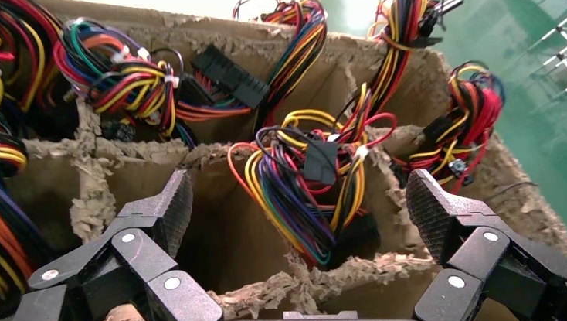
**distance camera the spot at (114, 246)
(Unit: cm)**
9.3 cm

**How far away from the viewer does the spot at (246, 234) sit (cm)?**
22.2 cm

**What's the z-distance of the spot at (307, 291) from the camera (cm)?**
17.2 cm

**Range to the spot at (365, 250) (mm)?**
224 mm

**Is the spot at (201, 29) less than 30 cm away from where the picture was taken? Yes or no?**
Yes

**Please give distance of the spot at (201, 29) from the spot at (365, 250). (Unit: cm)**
17.9 cm

